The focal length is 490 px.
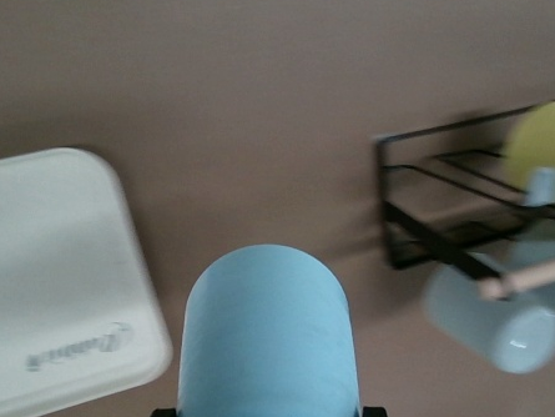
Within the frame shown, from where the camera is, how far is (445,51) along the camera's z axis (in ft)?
1.401

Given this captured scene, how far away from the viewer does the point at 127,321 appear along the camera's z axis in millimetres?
425

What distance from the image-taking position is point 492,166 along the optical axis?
472mm

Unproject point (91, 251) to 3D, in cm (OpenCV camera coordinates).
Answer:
(-15.1, 3.6, 39.8)

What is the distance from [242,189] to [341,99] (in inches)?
4.45

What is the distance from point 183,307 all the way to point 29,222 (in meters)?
0.145

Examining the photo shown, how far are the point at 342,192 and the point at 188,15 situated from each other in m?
0.193

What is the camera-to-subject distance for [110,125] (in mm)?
376

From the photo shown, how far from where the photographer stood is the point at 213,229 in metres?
0.423

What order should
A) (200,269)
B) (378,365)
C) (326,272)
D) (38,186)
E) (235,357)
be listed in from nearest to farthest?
(235,357), (326,272), (38,186), (200,269), (378,365)

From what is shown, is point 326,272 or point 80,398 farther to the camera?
point 80,398

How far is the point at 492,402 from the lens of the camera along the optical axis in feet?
1.941

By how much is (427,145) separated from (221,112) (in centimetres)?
19.2

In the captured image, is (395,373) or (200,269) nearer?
(200,269)

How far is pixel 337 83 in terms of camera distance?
0.411 m

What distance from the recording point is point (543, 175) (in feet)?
1.129

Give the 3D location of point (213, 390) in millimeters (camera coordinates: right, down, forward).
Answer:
(-18, 52, 136)

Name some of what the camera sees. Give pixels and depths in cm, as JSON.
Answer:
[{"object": "cream tray", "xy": [24, 304], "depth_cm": 39.7}, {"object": "light blue cup", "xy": [266, 392], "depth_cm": 12.9}]
